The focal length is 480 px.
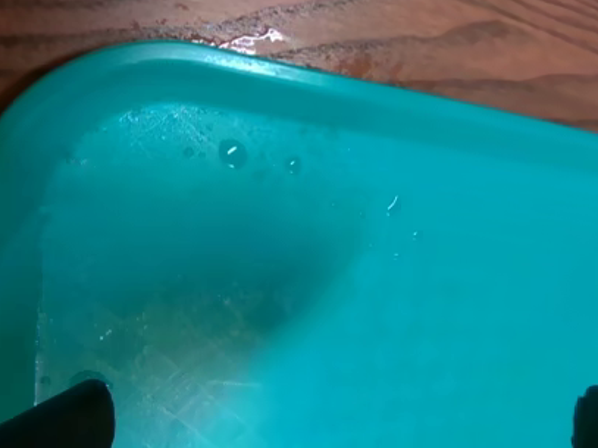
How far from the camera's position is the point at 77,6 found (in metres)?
0.126

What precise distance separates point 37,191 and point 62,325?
4.0 centimetres

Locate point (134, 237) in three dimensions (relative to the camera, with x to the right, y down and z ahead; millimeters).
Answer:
(-47, 4, 143)

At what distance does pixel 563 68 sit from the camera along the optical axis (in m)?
0.187

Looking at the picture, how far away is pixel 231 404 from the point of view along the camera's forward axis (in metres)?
0.170

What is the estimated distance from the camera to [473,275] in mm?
196

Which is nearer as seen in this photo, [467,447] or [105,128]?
[105,128]

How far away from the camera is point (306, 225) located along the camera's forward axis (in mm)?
162

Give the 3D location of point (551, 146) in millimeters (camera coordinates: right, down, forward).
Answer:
(102, -32, 184)

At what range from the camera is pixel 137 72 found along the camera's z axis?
0.410 feet

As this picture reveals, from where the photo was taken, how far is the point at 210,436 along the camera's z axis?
170mm

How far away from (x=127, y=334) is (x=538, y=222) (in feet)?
0.559

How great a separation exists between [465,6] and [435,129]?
4.4cm

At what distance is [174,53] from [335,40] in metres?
0.053

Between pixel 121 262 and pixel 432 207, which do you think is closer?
pixel 121 262

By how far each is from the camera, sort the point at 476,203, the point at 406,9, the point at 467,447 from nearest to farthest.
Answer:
the point at 406,9
the point at 476,203
the point at 467,447

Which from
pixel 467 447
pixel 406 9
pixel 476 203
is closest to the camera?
pixel 406 9

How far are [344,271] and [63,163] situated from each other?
94 millimetres

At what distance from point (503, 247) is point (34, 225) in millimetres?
171

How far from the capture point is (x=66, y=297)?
0.465ft

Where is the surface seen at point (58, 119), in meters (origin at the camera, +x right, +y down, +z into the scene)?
(-0.060, -0.026, 0.125)

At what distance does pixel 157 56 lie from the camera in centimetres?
12.2

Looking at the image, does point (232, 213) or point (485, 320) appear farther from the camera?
point (485, 320)
